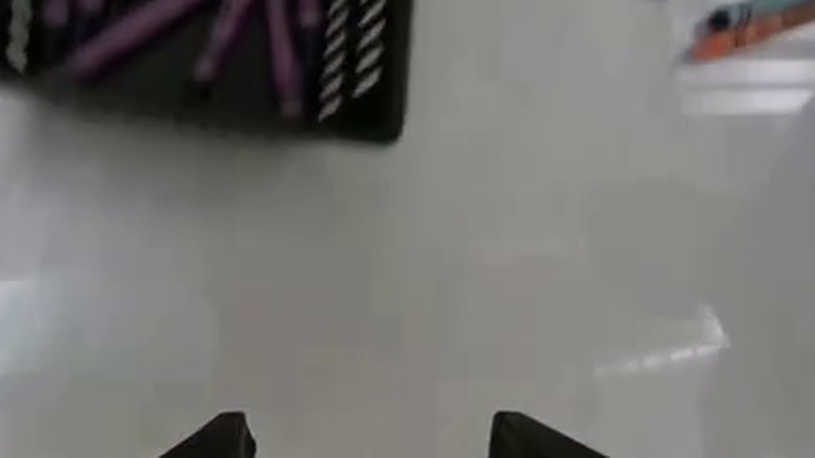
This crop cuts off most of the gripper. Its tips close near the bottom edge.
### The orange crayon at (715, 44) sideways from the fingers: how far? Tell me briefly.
About 151 millimetres right, I think.

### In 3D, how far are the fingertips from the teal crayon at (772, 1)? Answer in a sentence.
The gap is 281 millimetres.

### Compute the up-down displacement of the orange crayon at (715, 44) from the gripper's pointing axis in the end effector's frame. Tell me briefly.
71 millimetres up.

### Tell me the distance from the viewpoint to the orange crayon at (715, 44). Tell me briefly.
Maybe 266 millimetres.

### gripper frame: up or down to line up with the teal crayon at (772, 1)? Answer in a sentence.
It's up in the gripper's frame.

